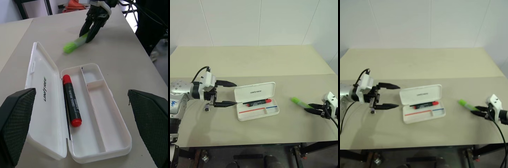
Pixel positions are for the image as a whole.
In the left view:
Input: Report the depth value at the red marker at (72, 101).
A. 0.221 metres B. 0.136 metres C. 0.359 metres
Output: A
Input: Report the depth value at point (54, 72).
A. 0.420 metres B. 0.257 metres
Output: B
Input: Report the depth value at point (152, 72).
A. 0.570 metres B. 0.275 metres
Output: B
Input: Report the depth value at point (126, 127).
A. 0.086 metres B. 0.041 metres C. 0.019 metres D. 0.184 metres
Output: D
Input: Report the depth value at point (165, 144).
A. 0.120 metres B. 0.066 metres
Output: B
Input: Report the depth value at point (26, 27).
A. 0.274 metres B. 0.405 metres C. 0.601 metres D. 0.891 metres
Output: C
